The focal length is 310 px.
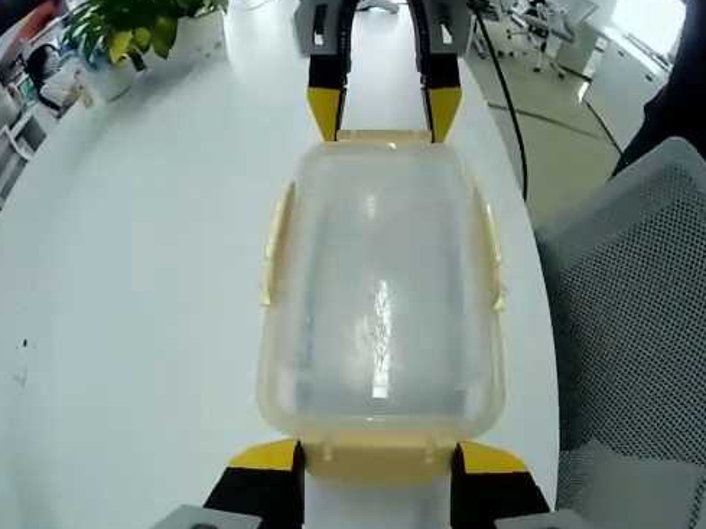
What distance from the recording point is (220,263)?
240 millimetres

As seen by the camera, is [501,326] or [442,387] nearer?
[442,387]

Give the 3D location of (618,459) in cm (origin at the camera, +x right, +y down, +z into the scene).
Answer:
(20.5, 14.4, 13.0)

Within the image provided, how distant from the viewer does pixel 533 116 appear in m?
1.614

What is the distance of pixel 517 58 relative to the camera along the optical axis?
83.68 inches

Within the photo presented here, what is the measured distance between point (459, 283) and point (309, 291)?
93mm

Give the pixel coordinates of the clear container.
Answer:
(378, 304)

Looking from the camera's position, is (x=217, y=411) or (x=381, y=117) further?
(x=381, y=117)

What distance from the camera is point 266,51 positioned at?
0.461 metres

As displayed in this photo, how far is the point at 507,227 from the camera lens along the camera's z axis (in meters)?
0.248

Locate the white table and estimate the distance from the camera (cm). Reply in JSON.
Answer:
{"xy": [127, 277], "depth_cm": 24.1}

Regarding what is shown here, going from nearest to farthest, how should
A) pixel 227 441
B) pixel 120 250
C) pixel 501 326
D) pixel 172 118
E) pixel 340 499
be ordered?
1. pixel 340 499
2. pixel 227 441
3. pixel 501 326
4. pixel 120 250
5. pixel 172 118

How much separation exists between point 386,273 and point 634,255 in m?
0.196

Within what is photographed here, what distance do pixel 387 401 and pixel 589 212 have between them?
0.215 m

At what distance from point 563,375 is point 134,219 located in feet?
1.528

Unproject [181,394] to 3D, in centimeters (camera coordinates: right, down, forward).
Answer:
(-13.3, 9.3, 19.0)

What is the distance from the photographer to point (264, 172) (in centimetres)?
28.7

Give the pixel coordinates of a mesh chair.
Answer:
(661, 335)

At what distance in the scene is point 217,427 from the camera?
0.586 feet

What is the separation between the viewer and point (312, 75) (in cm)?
15.9
